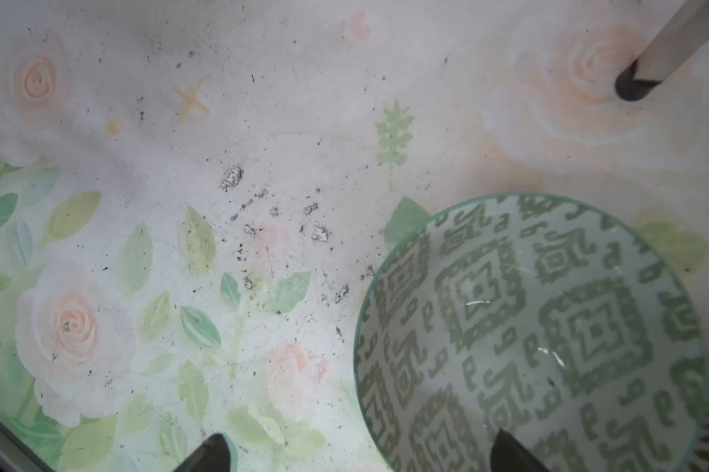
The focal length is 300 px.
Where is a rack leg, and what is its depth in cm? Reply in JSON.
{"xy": [634, 82], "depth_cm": 14.4}
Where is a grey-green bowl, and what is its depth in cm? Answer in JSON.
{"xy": [533, 356], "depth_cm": 15.2}
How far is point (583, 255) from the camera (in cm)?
12.2
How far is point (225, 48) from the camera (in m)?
0.197
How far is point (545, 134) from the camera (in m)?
0.158
